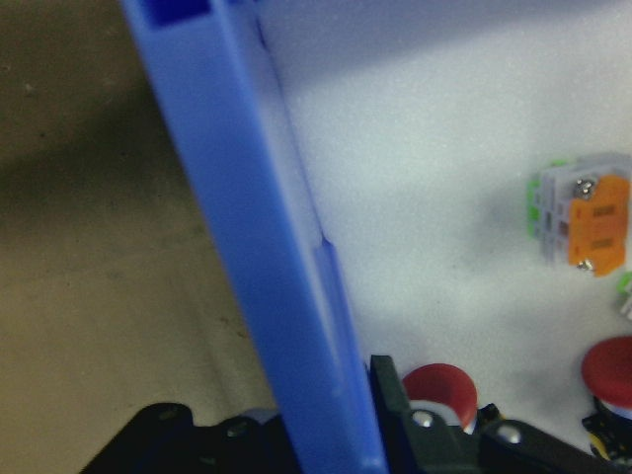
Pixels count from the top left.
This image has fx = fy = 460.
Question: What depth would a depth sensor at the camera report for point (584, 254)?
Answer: 6.6 in

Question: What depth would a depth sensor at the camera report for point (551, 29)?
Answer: 6.1 in

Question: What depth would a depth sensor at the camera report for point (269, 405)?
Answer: 9.5 in

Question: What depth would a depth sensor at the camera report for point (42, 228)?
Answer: 7.8 in

